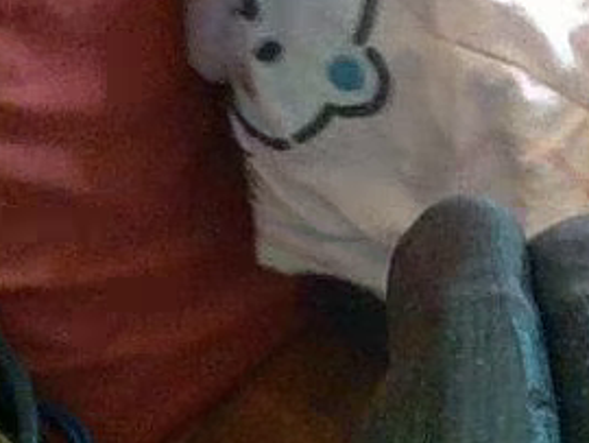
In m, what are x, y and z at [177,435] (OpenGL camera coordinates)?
(-0.109, -0.205, -0.883)

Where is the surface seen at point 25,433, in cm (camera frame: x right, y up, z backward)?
(-16.0, -12.8, -57.5)

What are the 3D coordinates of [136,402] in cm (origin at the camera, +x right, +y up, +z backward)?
(-13.5, -15.8, -81.1)

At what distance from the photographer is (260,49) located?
64.7 centimetres

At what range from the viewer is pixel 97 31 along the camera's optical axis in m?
0.616

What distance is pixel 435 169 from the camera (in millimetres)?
581

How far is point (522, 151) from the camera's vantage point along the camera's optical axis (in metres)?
0.537

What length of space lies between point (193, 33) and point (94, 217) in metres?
0.157

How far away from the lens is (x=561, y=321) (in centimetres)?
7.1

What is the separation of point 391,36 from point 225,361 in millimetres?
396

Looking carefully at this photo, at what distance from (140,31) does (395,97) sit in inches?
7.51

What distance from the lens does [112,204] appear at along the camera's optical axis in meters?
0.687

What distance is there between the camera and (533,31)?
53.0 cm

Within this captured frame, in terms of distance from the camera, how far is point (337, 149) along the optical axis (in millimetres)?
642

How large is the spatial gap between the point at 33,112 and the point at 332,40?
0.198 meters

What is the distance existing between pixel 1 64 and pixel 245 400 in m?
0.444

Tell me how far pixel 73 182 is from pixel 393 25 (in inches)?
9.80

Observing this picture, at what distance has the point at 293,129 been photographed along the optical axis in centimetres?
65.5
